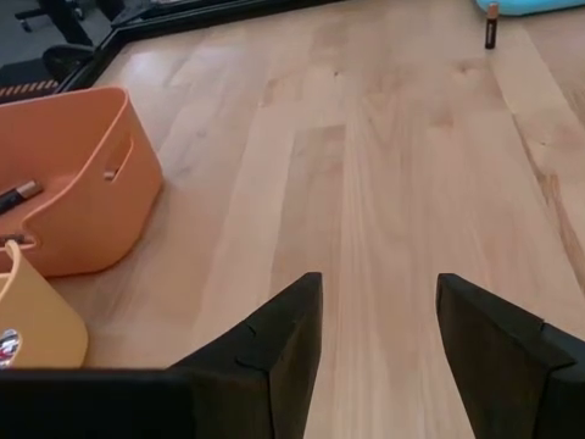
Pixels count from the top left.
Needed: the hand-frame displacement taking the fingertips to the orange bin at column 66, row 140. I can touch the orange bin at column 66, row 140 with my fingertips by moving 10.4 in left, 0.2 in up and 10.1 in forward.
